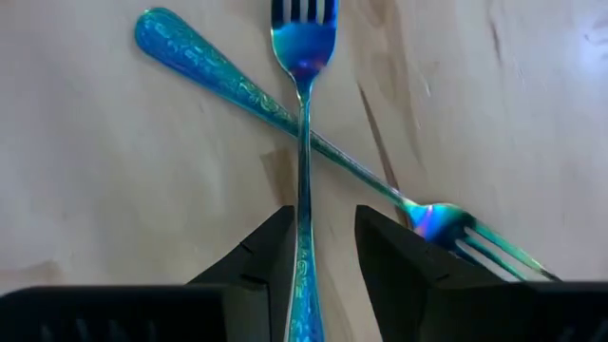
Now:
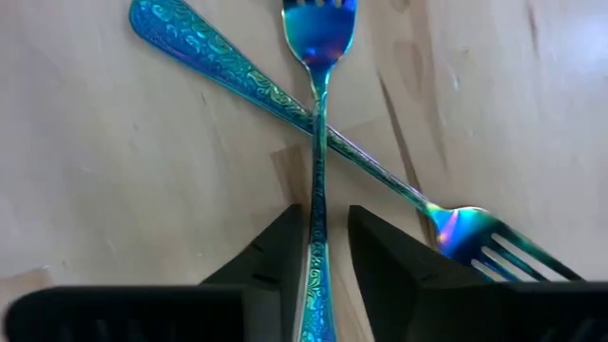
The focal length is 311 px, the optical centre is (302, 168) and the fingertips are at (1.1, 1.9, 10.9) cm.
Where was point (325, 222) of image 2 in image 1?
[310, 216]
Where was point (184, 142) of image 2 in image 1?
[184, 145]
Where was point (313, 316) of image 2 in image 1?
[301, 304]
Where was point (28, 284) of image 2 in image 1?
[39, 275]
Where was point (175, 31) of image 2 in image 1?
[175, 47]
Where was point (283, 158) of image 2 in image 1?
[273, 159]
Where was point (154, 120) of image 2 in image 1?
[156, 125]
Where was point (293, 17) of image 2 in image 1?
[280, 34]
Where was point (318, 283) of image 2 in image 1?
[305, 273]
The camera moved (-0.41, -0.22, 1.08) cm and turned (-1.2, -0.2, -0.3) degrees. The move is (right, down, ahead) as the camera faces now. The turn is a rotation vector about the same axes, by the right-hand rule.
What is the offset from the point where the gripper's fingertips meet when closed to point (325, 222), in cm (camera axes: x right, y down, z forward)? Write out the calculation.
Match in image 1: (310, 216)
Lens distortion: small
Corrected for the turn = (310, 216) rotated by (1.2, 0.2, 0.3) degrees = (311, 209)
Parallax in x = 311 - 325 = -14 px
Pixels from centre = 311 - 302 = 9 px
Depth = (focal length × move right - pixels from centre × move ahead) / parallax = (311 × (-0.41) - 9 × 1.08) / (-14) = (-127.51 - 9.72) / (-14) = -137.23 / (-14) = 9.8 cm
Right of the camera = (x - centre x) × depth / focal length = (325 - 302) × 9.8 / 311 = 0.7 cm
Down from the camera = (y - centre y) × depth / focal length = (222 - 168) × 9.8 / 311 = 1.7 cm
Offset = (right, down, depth) - fingertips = (0.7, 1.7, 9.8) - (1.1, 1.9, 10.9) = (-0.4, -0.2, -1.1) cm
Between the fingers? yes
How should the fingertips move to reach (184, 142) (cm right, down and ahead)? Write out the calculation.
Match in image 1: (184, 145)
Lens distortion: small
Corrected for the turn = (184, 145) rotated by (1.2, 0.2, 0.3) degrees = (185, 138)
Parallax in y = 138 - 142 = -4 px, too small to triangulate
Depth ≈ 10.1 cm
Right of the camera = (x - centre x) × depth / focal length = (184 - 302) × 10.1 / 311 = -3.8 cm
Down from the camera = (y - centre y) × depth / focal length = (142 - 168) × 10.1 / 311 = -0.8 cm
Offset = (right, down, depth) - fingertips = (-3.8, -0.8, 10.1) - (1.1, 1.9, 10.9) = (-4.9, -2.7, -0.8) cm
Between the fingers? no
